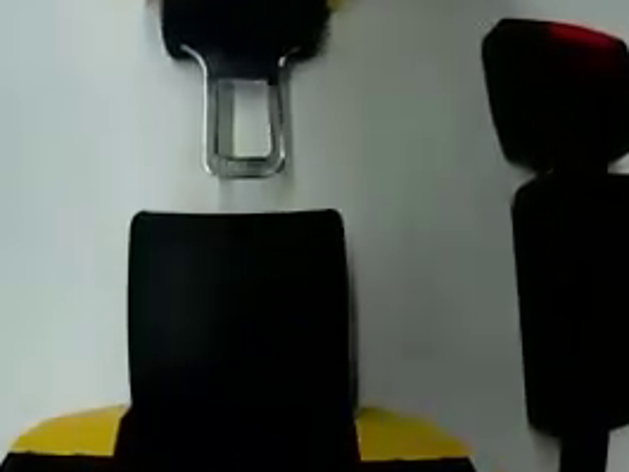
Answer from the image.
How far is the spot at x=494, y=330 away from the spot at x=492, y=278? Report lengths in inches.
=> That's roughly 0.6 in.
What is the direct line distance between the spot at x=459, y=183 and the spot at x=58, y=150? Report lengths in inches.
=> 4.9 in
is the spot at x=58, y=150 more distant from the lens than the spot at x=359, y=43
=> no
